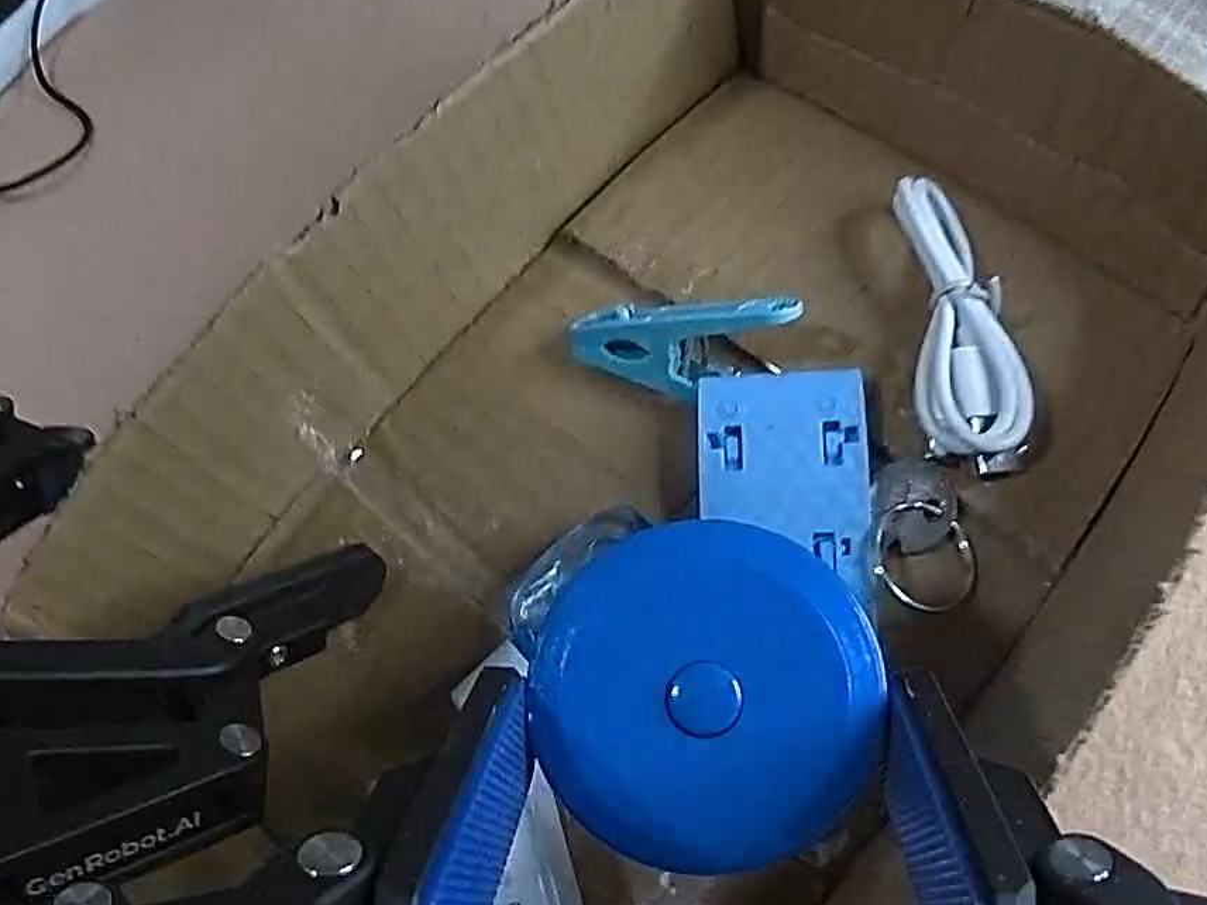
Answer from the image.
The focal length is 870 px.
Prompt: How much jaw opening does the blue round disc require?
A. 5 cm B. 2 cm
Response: A

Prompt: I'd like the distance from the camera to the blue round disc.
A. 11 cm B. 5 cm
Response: A

